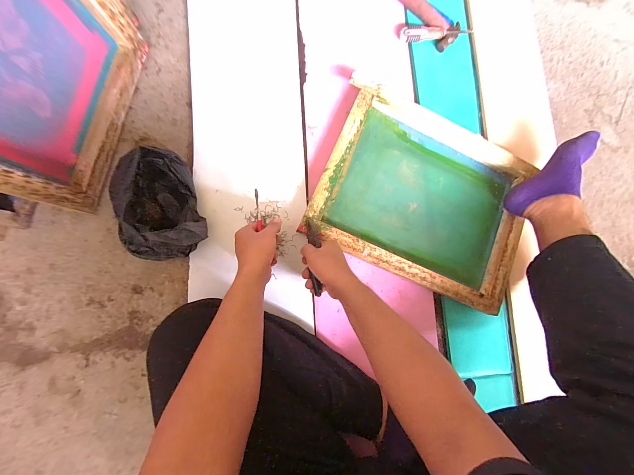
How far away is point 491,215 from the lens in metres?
0.62

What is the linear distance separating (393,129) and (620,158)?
63.2cm

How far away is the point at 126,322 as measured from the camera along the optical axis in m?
0.52

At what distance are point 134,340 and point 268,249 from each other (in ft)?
1.08

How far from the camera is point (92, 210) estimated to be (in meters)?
0.51

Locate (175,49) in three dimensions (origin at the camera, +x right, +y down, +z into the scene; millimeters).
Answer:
(-301, -403, 579)

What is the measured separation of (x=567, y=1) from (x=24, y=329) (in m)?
1.48

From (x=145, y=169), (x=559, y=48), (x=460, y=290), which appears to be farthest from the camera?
(x=559, y=48)

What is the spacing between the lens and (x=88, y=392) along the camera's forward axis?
19.52 inches

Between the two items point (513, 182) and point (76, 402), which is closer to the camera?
point (76, 402)

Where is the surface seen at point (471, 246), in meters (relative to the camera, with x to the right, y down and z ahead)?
(0.354, 0.020, 0.619)

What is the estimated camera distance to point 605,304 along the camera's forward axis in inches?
17.03

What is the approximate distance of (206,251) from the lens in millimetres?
544

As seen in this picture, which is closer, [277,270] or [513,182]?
[277,270]

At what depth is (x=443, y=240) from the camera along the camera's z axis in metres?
0.61

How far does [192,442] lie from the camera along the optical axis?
0.27m

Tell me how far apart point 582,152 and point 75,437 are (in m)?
1.13

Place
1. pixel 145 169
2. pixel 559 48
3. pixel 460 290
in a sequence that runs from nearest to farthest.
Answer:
pixel 145 169
pixel 460 290
pixel 559 48

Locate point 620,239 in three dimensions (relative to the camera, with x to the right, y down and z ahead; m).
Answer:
(0.780, 0.005, 0.692)

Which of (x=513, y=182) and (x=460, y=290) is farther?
(x=513, y=182)

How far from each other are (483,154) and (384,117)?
24.8 cm

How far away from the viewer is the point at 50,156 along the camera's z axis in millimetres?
455

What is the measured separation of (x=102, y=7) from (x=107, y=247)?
0.41 meters
